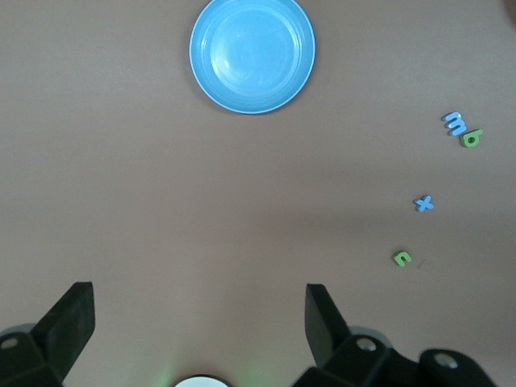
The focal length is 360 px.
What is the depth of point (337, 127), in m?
0.608
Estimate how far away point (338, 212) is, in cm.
63.1
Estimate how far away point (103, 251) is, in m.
0.659
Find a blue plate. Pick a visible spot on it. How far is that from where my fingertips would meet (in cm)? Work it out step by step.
Where the fingertips would meet: pixel (199, 304), depth ≈ 16.4 cm
Blue plate: pixel (252, 49), depth ≈ 58.8 cm
Ahead = object depth − fingertip depth = 58.8 − 16.4 = 42.4 cm
Right of the fingertips ≈ 6.1 cm
Down from the fingertips ≈ -25.7 cm
Straight-line distance = √(ahead² + right² + down²) = √(42.4² + 6.1² + (-25.7)²) = 50.0 cm
